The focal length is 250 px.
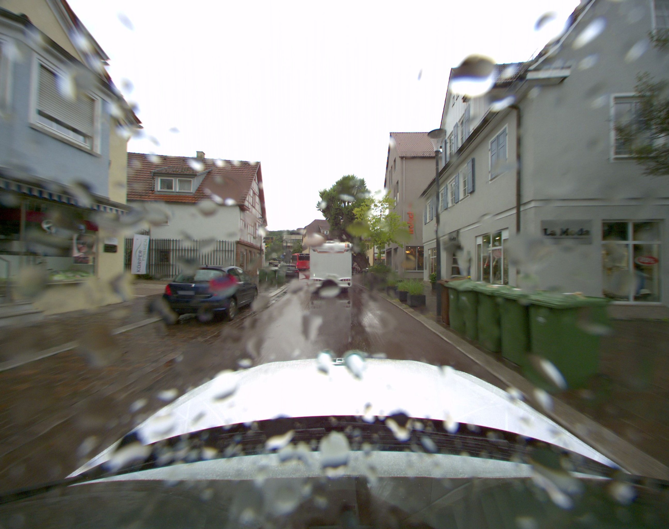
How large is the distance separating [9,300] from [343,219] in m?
22.2

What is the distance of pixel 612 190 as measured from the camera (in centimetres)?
650

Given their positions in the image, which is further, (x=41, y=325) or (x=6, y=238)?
(x=6, y=238)

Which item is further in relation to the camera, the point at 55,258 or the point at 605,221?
the point at 55,258

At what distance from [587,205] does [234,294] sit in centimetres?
983

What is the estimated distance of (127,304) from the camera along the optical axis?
8.22m

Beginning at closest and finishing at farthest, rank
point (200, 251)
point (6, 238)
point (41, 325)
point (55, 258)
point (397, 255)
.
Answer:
point (41, 325), point (6, 238), point (55, 258), point (200, 251), point (397, 255)

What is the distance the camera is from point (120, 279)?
8636 millimetres

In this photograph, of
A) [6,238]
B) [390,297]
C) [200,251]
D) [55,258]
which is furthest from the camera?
[200,251]

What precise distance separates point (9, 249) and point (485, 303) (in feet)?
35.6

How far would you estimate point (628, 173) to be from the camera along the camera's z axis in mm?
6480

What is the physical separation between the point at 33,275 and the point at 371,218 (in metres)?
15.2

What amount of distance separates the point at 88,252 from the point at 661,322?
15213 millimetres

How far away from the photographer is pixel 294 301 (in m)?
10.1

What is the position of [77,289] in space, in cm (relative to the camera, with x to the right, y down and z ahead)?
(-757, 76, 725)

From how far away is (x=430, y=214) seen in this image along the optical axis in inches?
687

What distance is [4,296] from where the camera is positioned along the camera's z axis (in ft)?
18.9

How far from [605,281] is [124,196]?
15.5 m

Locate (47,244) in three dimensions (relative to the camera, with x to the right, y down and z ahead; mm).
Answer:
(-8100, -510, 6940)

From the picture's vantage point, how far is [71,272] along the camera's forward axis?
7153 millimetres

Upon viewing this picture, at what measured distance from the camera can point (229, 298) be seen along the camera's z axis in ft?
21.8

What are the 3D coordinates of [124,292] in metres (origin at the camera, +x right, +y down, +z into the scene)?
(-7.56, 1.02, 8.80)

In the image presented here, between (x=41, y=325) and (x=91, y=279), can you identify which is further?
(x=91, y=279)
